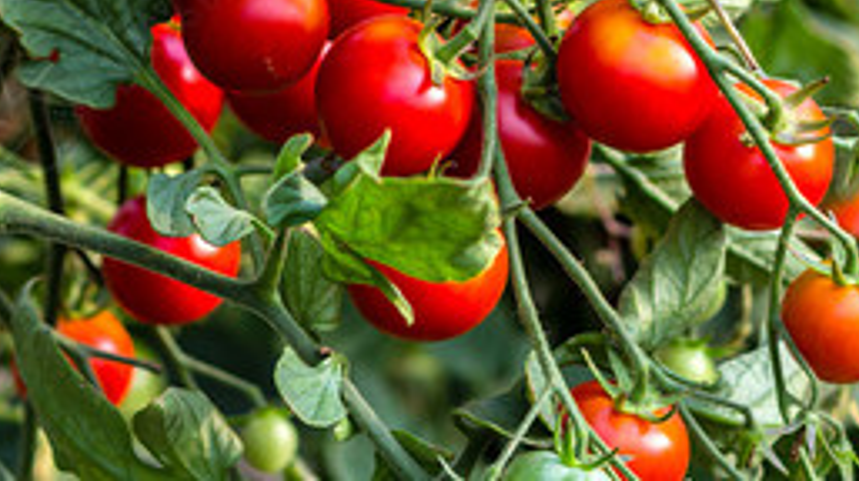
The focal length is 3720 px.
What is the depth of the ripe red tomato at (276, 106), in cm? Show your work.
Edges: (227, 100), (328, 48)
True size ≈ 2.3 cm
Size in the image = √((328 - 227)² + (100 - 48)²) = 114 px
Depth = focal length × true size / size in the image = 3720 × 2.3 / 114 = 75.1 cm
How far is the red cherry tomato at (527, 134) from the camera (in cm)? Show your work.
Edges: (515, 60), (459, 176)
True size ≈ 2.5 cm
Size in the image = √((515 - 459)² + (176 - 60)²) = 129 px
Depth = focal length × true size / size in the image = 3720 × 2.5 / 129 = 72.1 cm
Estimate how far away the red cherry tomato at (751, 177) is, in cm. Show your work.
Edges: (682, 154), (835, 154)
True size ≈ 3.0 cm
Size in the image = 835 - 682 = 153 px
Depth = focal length × true size / size in the image = 3720 × 3.0 / 153 = 72.9 cm
